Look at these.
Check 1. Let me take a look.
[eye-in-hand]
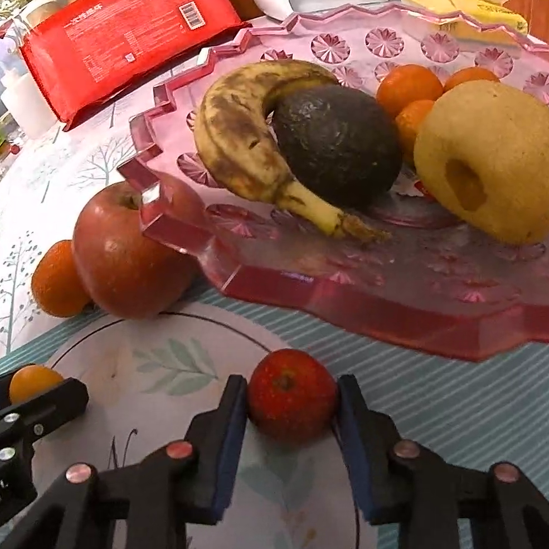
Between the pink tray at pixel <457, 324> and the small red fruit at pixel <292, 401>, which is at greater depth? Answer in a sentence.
That's the small red fruit.
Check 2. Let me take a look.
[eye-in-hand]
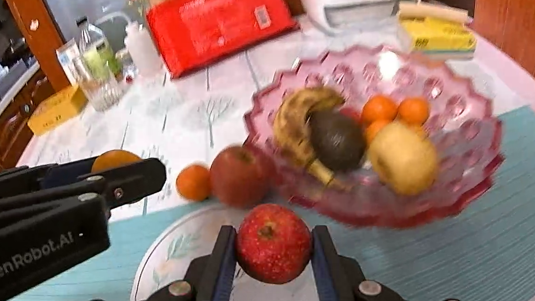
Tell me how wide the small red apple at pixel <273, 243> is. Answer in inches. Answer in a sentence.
It's about 1.2 inches across.
